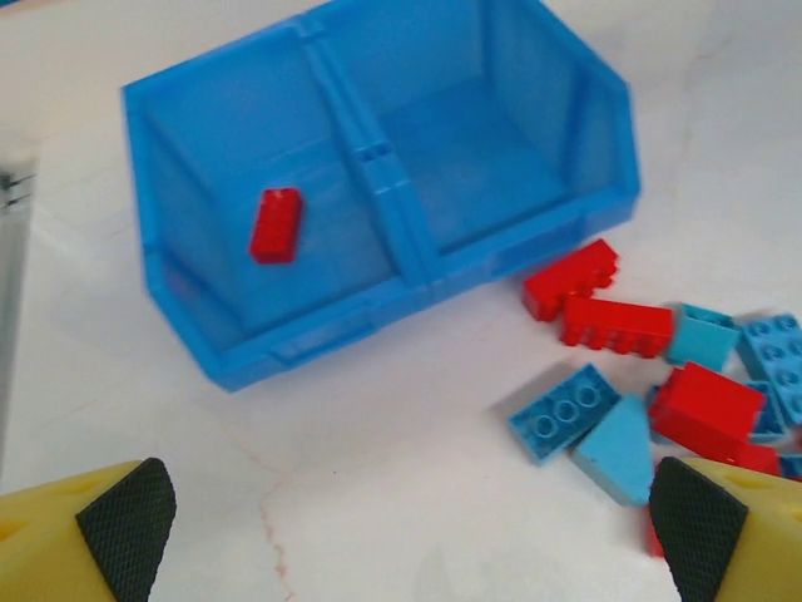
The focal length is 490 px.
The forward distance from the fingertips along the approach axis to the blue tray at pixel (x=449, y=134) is sixteen inches.
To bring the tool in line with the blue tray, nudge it right.
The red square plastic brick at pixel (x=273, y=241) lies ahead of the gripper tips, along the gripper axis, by twelve inches.
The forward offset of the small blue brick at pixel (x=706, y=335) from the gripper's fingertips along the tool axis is seven inches.
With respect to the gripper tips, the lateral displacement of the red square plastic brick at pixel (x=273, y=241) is four inches left.
